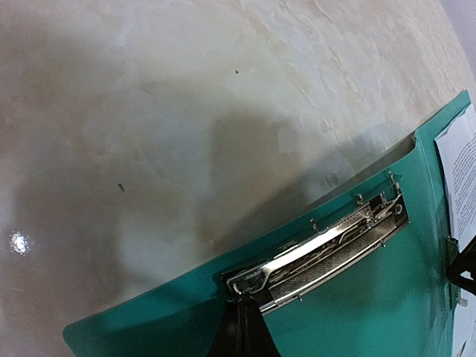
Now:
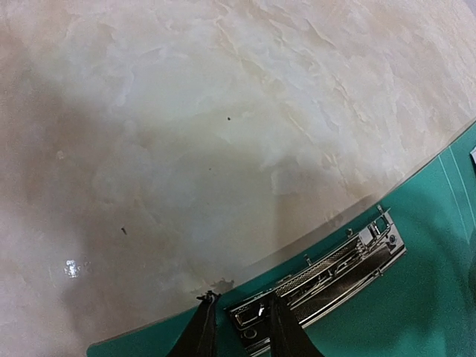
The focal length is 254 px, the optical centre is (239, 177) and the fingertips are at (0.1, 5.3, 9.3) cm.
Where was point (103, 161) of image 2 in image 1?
[96, 105]
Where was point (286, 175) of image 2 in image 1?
[290, 134]
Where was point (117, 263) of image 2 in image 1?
[113, 225]
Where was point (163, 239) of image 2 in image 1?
[168, 196]
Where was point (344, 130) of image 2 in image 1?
[339, 98]
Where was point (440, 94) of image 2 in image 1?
[416, 80]
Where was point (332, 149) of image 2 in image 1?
[329, 114]
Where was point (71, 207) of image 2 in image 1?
[56, 159]
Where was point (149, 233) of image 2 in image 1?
[151, 189]
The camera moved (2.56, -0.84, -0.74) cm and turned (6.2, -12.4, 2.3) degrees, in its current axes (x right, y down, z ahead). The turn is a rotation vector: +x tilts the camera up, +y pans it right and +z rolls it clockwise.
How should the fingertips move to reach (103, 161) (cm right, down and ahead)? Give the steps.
Same point in image 1: (96, 105)
Lens distortion: large, but it has little effect on this depth
With the camera's turn undone = (96, 105) rotated by (-6.2, 12.4, -2.3) degrees = (162, 143)
Disparity in x = 162 − 103 = 59 px
Pixels from centre = 162 − 239 = -77 px
Depth = (focal length × move right − pixels from centre × move ahead) ÷ disparity = (254 × 2.56 − (-77) × (-0.74)) ÷ 59 = (650.24 − 56.98) ÷ 59 = 593.26 ÷ 59 = 10.1 cm
Right of the camera ≈ -6.0 cm
Down from the camera ≈ -0.7 cm
From the fingertips = (right, down, depth) − fingertips = (-6.0, -0.7, 10.1) − (0.1, 5.3, 9.3) = (-6.1, -6.0, 0.8) cm
Between the fingers? no
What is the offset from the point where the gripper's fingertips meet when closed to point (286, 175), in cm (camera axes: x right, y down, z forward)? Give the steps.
Same point in image 1: (290, 134)
Lens distortion: small
With the camera's turn undone = (290, 134) rotated by (-6.2, 12.4, -2.3) degrees = (348, 157)
Disparity in x = 348 − 286 = 62 px
Pixels from centre = 348 − 239 = 109 px
Depth = (focal length × move right − pixels from centre × move ahead) ÷ disparity = (254 × 2.56 − 109 × (-0.74)) ÷ 62 = (650.24 − (-80.66)) ÷ 62 = 730.9 ÷ 62 = 11.8 cm
Right of the camera = (x − centre x) × depth ÷ focal length = (286 − 239) × 11.8 ÷ 254 = 2.2 cm
Down from the camera = (y − centre y) × depth ÷ focal length = (175 − 177) × 11.8 ÷ 254 = -0.1 cm
From the fingertips = (right, down, depth) − fingertips = (2.2, -0.1, 11.8) − (0.1, 5.3, 9.3) = (2.1, -5.4, 2.5) cm
Between the fingers? no
